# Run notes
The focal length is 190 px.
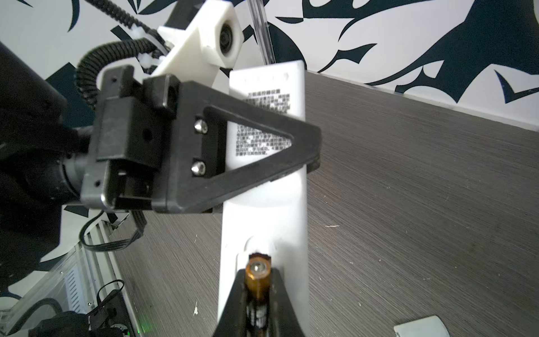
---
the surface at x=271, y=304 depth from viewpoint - 7.0 cm
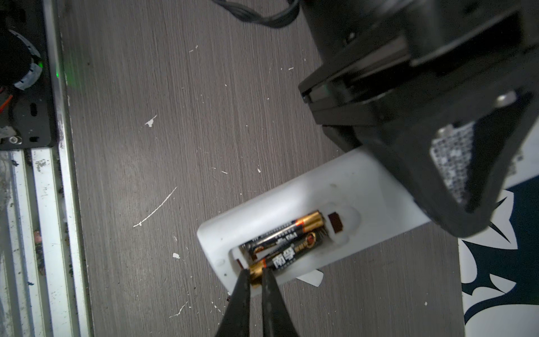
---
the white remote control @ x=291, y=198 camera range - 9.5 cm
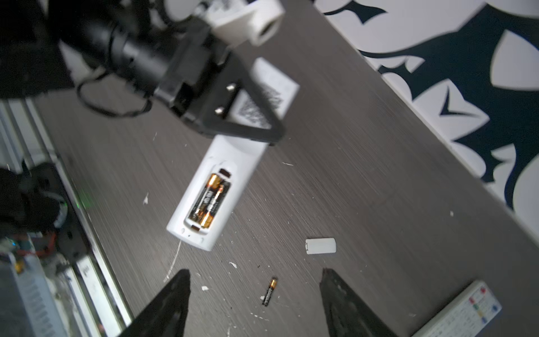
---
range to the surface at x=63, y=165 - 38.1 cm
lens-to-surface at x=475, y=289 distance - 34.7 cm
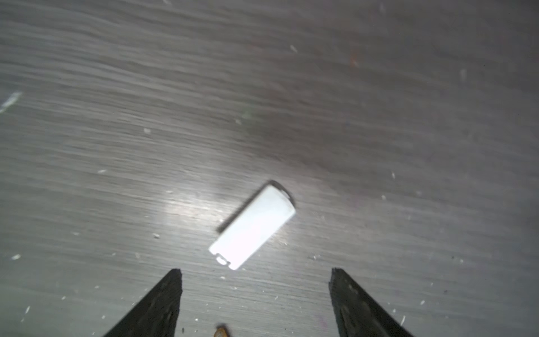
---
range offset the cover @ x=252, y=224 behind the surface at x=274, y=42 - 2.9 cm
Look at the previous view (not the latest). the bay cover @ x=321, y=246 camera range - 36.1 cm
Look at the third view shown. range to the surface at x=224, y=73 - 15.5 cm
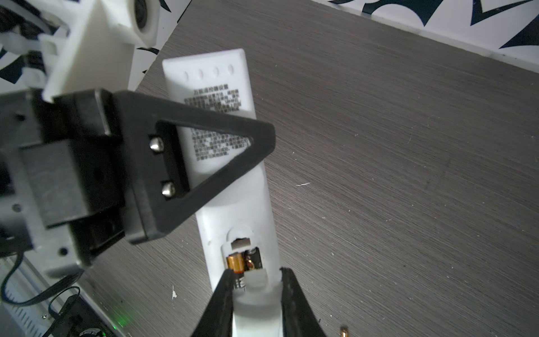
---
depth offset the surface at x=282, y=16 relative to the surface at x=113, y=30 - 30.5 cm
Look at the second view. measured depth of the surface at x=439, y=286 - 41.5 cm
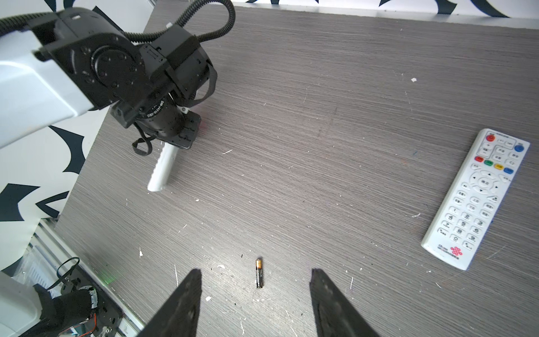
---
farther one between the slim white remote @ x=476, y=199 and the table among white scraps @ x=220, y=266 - The table among white scraps
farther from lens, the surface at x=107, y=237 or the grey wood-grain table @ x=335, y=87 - The surface at x=107, y=237
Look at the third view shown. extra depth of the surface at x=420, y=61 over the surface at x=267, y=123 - 24.4 cm
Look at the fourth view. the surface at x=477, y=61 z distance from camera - 9.6 cm
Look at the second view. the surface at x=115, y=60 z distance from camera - 27.2 cm
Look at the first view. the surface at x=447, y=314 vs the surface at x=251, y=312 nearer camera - The surface at x=251, y=312
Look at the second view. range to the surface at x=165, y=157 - 28.7 cm
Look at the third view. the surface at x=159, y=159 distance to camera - 39.3 cm
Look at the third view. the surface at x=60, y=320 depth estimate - 30.8 cm
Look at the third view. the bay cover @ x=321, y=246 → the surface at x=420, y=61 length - 44.9 cm
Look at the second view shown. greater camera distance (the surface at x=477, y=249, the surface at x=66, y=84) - The surface at x=477, y=249
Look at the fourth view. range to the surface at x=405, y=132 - 10.9 cm
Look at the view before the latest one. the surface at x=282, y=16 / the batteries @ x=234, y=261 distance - 47.4 cm
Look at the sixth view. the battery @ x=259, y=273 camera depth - 33.3 cm
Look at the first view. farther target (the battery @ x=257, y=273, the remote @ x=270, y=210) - The remote
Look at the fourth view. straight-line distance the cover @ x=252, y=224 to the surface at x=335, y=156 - 6.7 cm
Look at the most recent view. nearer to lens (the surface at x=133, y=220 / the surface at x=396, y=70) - The surface at x=396, y=70
